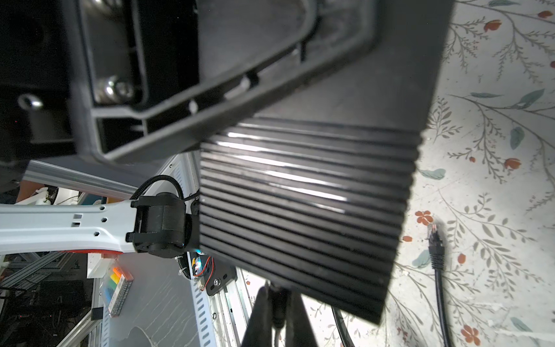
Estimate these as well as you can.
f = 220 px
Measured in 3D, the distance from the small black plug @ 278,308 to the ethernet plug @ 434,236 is two hundred twenty millimetres.
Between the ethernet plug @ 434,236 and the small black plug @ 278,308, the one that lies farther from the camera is the ethernet plug.
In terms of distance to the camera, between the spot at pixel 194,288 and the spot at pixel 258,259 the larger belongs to the spot at pixel 194,288.
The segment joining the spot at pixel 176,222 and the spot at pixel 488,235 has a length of three hundred eighty-six millimetres.
